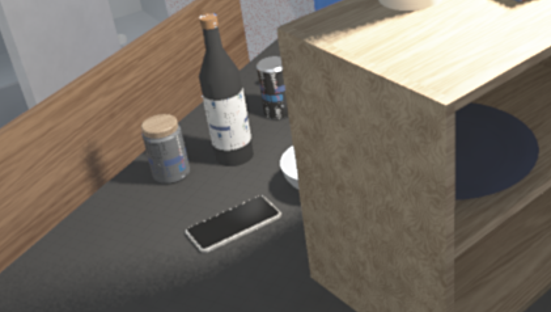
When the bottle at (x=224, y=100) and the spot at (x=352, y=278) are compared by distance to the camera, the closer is the spot at (x=352, y=278).
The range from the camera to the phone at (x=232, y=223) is 135 cm.
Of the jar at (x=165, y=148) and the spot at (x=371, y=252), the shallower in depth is the spot at (x=371, y=252).
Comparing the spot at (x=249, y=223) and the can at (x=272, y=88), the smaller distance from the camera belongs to the spot at (x=249, y=223).
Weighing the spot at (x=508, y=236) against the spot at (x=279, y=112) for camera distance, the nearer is the spot at (x=508, y=236).
